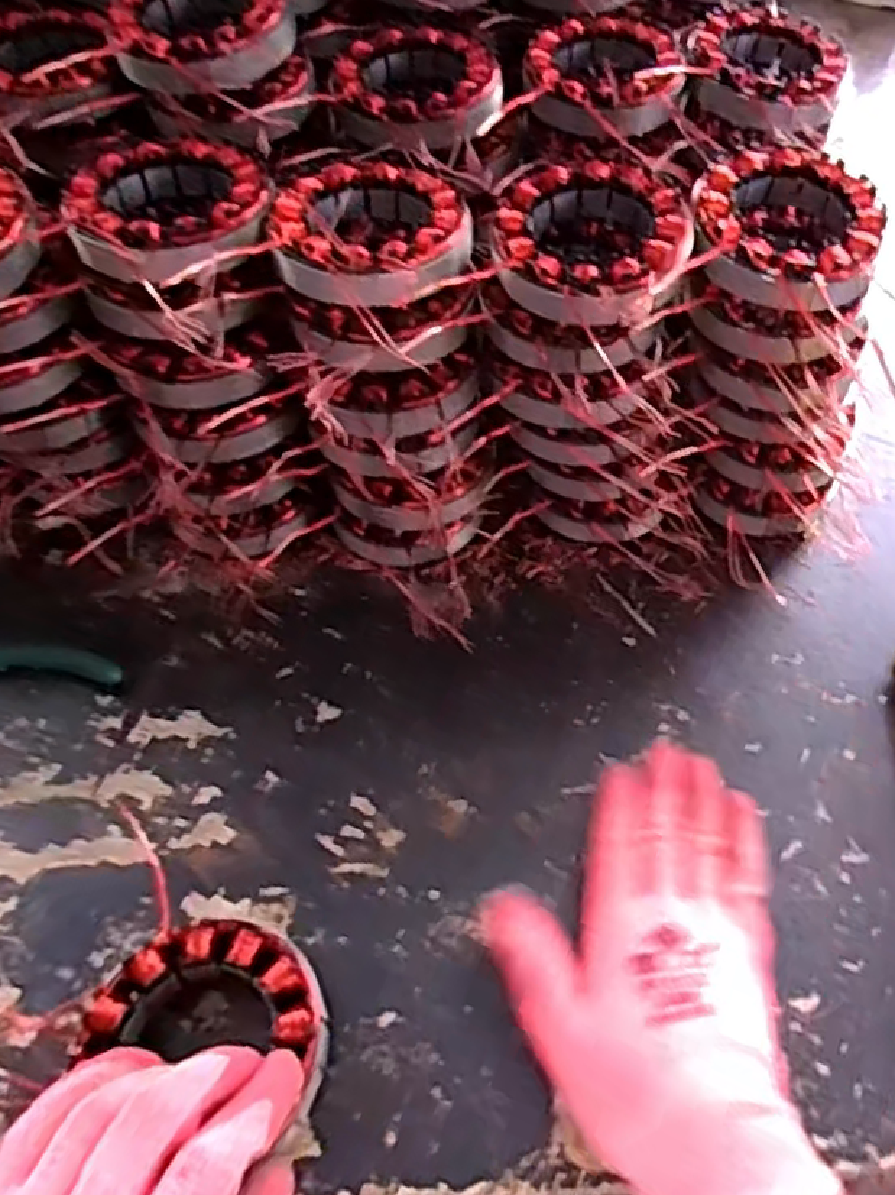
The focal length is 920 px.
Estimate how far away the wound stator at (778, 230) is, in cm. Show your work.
Endpoints: (693, 212), (886, 213)
True span ≈ 8.9 cm
Span in pixels = sqrt((886 - 693)^2 + (213 - 212)^2) = 193 px
Distance from the camera = focal length * true span / span in pixels = 920 * 8.9 / 193 = 42.4 cm
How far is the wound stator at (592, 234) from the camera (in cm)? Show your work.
Endpoints: (490, 235), (694, 235)
True span ≈ 9.2 cm
Span in pixels = 694 - 490 = 204 px
Distance from the camera = focal length * true span / span in pixels = 920 * 9.2 / 204 = 41.5 cm
